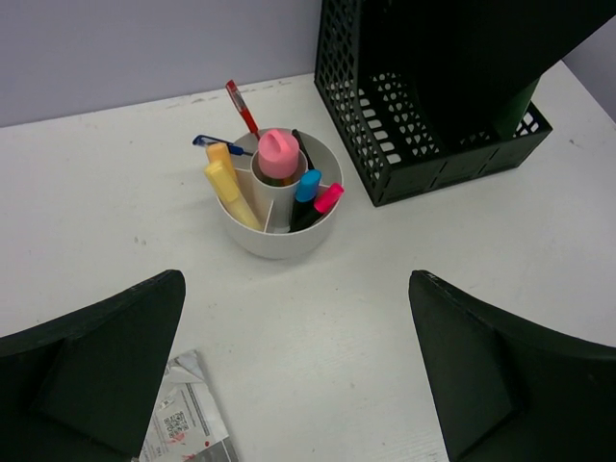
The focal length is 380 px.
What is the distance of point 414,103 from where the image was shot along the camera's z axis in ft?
1.970

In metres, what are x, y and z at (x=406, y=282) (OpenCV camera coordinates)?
(0.124, 0.060, 0.486)

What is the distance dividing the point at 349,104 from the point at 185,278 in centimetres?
31.9

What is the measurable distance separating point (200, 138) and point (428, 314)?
344 millimetres

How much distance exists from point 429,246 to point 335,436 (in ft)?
0.872

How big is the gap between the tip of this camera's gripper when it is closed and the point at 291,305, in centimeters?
31.9

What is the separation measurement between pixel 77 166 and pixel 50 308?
20.3 cm

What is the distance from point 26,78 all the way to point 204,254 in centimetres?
33.6

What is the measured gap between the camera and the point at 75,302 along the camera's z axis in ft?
1.446

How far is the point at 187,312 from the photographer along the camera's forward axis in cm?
44.6

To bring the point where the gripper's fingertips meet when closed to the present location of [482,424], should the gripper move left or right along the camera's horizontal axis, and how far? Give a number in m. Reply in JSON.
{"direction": "right", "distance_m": 0.046}

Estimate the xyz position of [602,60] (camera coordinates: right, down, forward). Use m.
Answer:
(0.537, -0.324, 0.686)

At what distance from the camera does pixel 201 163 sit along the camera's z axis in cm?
54.1

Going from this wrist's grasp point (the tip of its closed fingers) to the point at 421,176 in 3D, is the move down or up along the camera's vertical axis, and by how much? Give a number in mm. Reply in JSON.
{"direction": "up", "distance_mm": 94}

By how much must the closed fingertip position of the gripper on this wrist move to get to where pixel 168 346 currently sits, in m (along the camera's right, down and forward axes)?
(-0.045, 0.024, -0.015)

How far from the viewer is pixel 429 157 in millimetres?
572

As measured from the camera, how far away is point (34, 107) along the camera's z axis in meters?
0.531

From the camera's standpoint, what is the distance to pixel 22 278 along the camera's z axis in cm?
44.8

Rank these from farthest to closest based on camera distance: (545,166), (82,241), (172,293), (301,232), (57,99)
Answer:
1. (545,166)
2. (57,99)
3. (82,241)
4. (301,232)
5. (172,293)

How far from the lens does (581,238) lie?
0.536m

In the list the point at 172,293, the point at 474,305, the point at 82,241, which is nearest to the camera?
the point at 474,305

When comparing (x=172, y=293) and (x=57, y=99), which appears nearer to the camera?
(x=172, y=293)

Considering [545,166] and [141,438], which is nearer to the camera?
[141,438]

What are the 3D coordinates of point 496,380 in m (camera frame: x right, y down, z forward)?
(0.040, 0.031, 0.081)

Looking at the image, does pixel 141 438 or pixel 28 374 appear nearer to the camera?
pixel 28 374

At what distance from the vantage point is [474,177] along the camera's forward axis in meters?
0.559

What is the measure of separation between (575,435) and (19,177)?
0.637 metres
